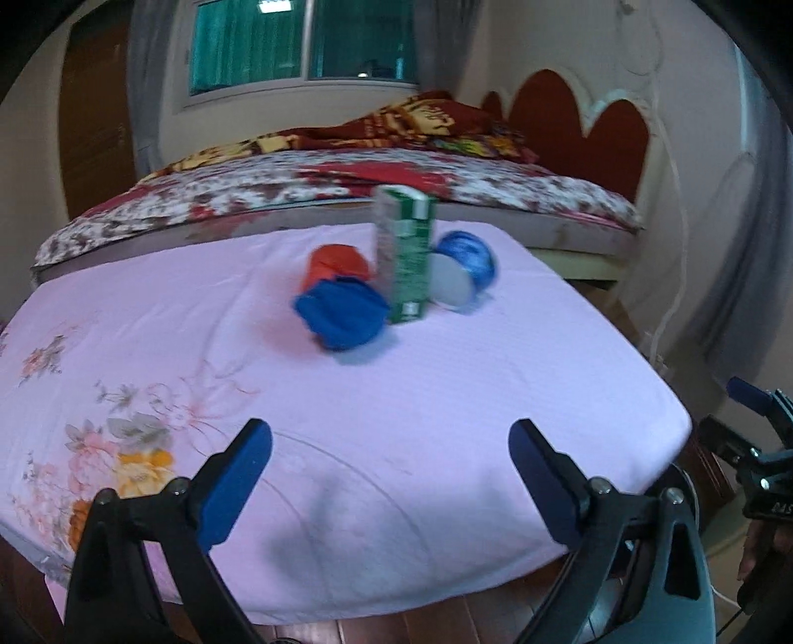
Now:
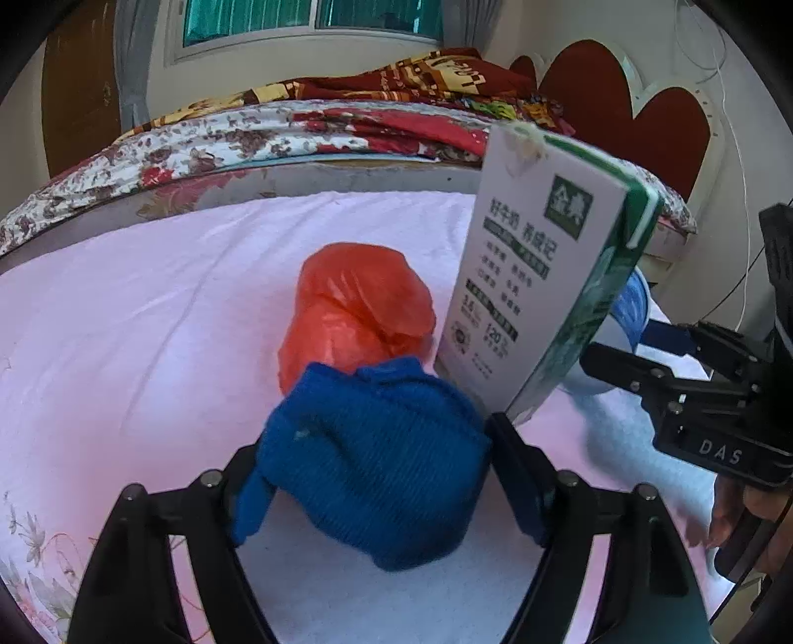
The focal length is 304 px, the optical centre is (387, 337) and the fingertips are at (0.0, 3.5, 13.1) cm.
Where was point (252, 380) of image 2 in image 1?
[286, 308]
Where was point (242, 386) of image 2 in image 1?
[280, 310]
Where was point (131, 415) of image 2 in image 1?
[218, 327]
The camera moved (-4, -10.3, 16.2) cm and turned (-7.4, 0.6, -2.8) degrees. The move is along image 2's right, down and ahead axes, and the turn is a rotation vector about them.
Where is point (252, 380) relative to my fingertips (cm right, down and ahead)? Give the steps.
In image 1: (286, 308)
Lens distortion: small
With the camera's turn undone = (286, 308) rotated by (7.4, -0.6, 2.8) degrees = (283, 262)
Parallax in y = 262 - 380 = -118 px
Pixels from centre = 262 - 337 = -75 px
Depth = (focal length * move down - pixels from centre * move ahead) / parallax = (304 * (-10.3) - (-75) * 16.2) / (-118) = (-3131.2 - (-1215)) / (-118) = -1916.2 / (-118) = 16.2 cm
Right of the camera: about -7.8 cm
Down from the camera: about 2.5 cm
Offset = (right, down, depth) - fingertips = (-7.8, 2.5, 16.2) - (0.0, 3.5, 13.1) = (-7.8, -1.0, 3.1) cm
Between the fingers? no
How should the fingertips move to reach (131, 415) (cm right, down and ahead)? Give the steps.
In image 1: (218, 327)
Lens distortion: too large to triangulate
Estimated depth: about 12.3 cm
Right of the camera: about -14.6 cm
Down from the camera: about 4.5 cm
Offset = (right, down, depth) - fingertips = (-14.6, 4.5, 12.3) - (0.0, 3.5, 13.1) = (-14.6, 1.0, -0.8) cm
Between the fingers? no
